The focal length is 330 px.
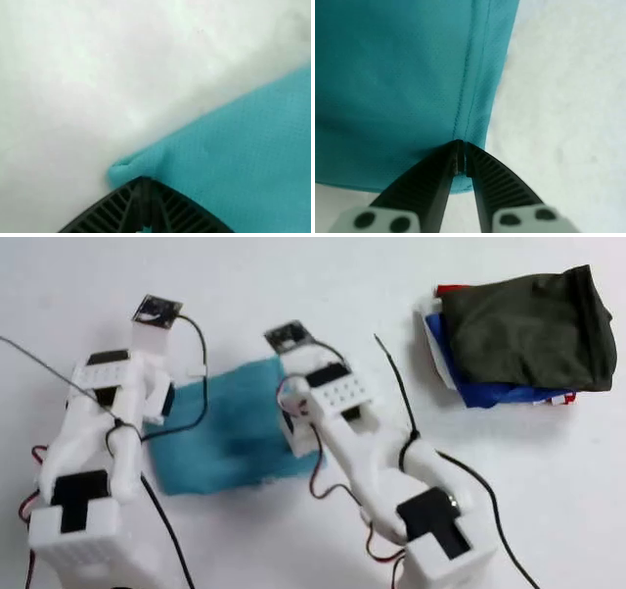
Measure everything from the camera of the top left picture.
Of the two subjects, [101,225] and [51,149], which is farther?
[51,149]

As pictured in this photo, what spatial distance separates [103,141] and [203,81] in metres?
0.043

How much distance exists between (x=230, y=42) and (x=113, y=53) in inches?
1.58

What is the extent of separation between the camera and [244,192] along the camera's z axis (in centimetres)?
12.0

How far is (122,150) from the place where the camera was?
0.407 ft

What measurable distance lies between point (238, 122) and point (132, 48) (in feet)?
0.147

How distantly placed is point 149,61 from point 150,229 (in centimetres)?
6.4

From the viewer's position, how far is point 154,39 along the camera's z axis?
116 millimetres

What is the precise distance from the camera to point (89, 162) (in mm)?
126

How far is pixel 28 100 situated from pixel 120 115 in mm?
34

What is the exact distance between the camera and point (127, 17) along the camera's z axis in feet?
0.381

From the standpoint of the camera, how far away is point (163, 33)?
0.116 metres

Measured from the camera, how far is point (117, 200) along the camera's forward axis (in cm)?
11.1

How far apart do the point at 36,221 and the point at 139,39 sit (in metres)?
0.082

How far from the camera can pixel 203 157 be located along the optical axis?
118 millimetres

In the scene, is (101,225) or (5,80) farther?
(5,80)

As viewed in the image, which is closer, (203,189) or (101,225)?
(101,225)

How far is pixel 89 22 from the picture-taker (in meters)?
0.118

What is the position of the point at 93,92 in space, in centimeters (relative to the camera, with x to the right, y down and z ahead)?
(-2.2, -0.8, 12.2)

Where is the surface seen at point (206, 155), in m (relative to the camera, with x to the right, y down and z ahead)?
(0.018, 0.014, 0.118)

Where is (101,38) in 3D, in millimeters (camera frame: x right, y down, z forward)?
(-18, -27, 118)
